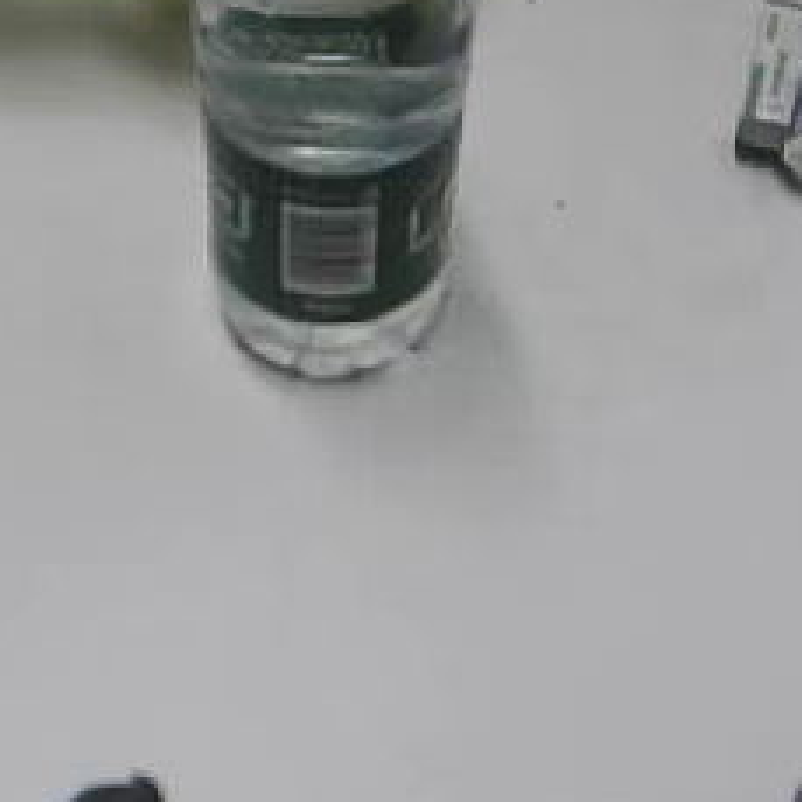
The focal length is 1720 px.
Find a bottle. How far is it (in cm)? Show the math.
Position in the image: (330, 36)
Edges: (197, 24), (471, 24)
Span in the image = 471 - 197 = 274 px
Actual span ≈ 5.4 cm
Distance from the camera = focal length · actual span / span in the image = 1720 · 5.4 / 274 = 33.9 cm
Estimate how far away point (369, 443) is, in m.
0.414
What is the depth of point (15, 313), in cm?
43.0
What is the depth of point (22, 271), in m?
0.438
